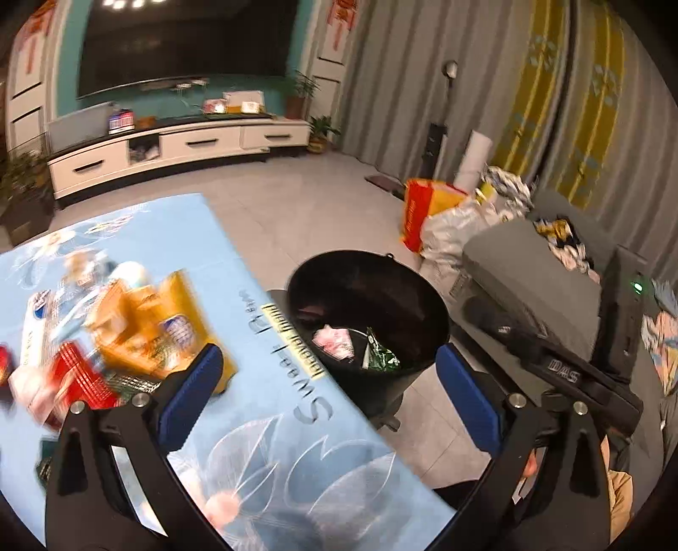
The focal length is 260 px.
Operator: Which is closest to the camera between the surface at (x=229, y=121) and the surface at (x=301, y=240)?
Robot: In the depth comparison of the surface at (x=229, y=121) and the surface at (x=301, y=240), the closer one is the surface at (x=301, y=240).
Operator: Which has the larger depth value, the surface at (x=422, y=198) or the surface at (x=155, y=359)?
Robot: Given the surface at (x=422, y=198) and the surface at (x=155, y=359), the farther one from the lens is the surface at (x=422, y=198).
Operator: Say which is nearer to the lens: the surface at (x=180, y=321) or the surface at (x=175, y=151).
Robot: Between the surface at (x=175, y=151) and the surface at (x=180, y=321), the nearer to the camera turns out to be the surface at (x=180, y=321).
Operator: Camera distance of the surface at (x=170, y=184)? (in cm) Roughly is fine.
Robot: The range from the camera to the surface at (x=170, y=184) is 141 centimeters.
